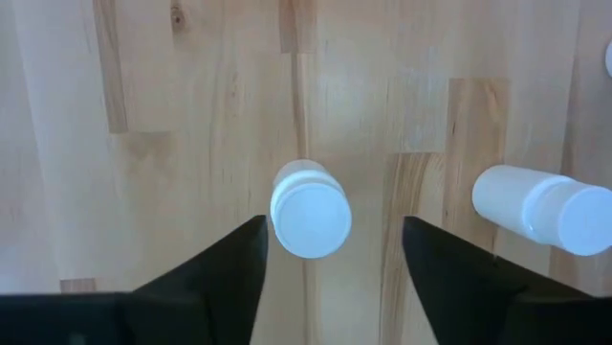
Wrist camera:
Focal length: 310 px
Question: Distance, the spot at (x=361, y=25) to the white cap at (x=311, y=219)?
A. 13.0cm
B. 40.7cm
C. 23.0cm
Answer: A.

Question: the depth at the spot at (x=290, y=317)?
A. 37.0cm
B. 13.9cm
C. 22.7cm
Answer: C.

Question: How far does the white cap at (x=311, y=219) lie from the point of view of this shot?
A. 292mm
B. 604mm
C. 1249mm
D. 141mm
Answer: D.

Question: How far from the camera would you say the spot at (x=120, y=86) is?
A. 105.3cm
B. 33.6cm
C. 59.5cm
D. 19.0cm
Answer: D.

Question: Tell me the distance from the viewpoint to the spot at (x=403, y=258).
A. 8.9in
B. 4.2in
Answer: A.

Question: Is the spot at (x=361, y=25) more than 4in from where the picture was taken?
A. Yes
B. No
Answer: A.

